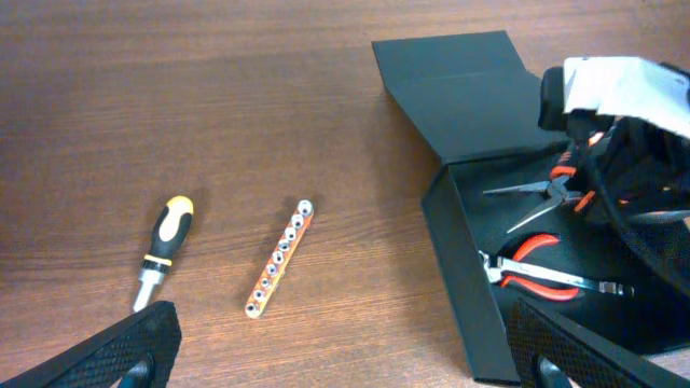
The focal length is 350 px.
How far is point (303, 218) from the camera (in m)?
0.347
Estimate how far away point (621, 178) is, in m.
0.244
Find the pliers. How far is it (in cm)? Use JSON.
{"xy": [499, 264], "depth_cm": 34.3}
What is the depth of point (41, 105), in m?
0.407
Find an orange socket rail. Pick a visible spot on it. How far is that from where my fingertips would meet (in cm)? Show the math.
Where the fingertips would meet: at (342, 318), depth ≈ 9.5 cm
Orange socket rail: at (300, 220), depth ≈ 34.5 cm
Ahead = object depth - fingertip depth = 34.5 - 9.5 = 25.0 cm
Right of the fingertips ≈ -4.4 cm
Down from the fingertips ≈ -0.9 cm
Straight-line distance = √(ahead² + right² + down²) = √(25.0² + (-4.4)² + (-0.9)²) = 25.4 cm
